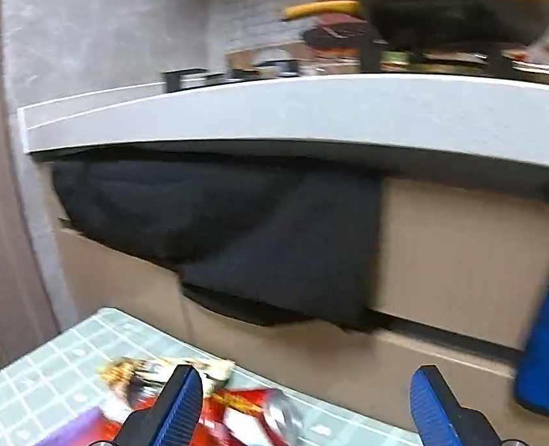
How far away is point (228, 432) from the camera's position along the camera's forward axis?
1.095ft

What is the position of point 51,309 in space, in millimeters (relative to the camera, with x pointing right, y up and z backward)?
(-560, -197, -865)

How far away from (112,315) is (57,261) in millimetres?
341

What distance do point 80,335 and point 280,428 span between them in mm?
407

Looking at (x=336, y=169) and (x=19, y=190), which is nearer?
(x=336, y=169)

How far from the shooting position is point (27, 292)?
2.660 ft

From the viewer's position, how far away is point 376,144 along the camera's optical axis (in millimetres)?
290

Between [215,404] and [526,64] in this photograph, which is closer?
[215,404]

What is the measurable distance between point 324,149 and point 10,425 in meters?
0.503

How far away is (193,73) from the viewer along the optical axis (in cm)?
78.1

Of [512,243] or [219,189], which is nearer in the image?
[512,243]

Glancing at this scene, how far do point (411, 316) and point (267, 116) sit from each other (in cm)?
21.9

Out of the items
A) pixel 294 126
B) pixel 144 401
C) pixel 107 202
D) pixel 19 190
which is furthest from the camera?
pixel 19 190

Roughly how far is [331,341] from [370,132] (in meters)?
0.227

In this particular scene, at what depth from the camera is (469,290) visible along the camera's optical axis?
294 mm

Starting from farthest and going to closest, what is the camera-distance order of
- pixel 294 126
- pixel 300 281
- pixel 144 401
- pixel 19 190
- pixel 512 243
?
pixel 19 190 > pixel 144 401 > pixel 300 281 > pixel 294 126 > pixel 512 243

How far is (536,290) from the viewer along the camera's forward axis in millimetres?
256

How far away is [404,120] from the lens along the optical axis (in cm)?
26.6

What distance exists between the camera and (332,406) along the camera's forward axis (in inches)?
16.56

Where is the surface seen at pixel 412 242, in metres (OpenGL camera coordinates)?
(0.114, -0.015, -0.316)

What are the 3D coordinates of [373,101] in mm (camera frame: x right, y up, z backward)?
(70, 90, -276)

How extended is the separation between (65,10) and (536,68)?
1.046 metres

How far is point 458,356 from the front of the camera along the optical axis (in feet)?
1.046
